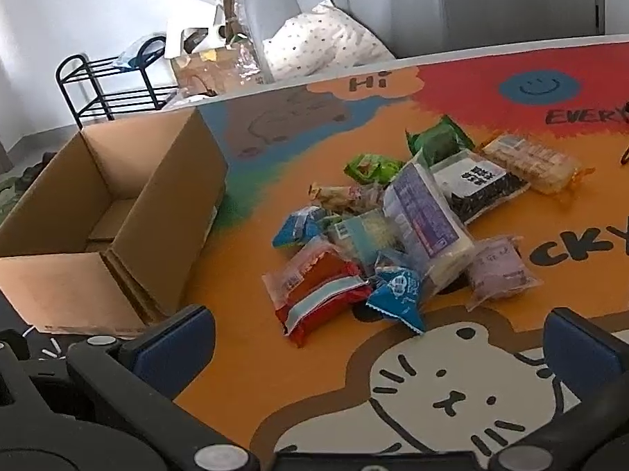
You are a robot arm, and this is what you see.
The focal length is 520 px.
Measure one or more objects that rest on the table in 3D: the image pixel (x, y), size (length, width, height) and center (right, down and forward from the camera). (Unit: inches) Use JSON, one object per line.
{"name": "red snack bag", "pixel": [320, 282], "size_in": [2.7, 2.2, 1.3], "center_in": [0.0, 1.6, 15.0]}

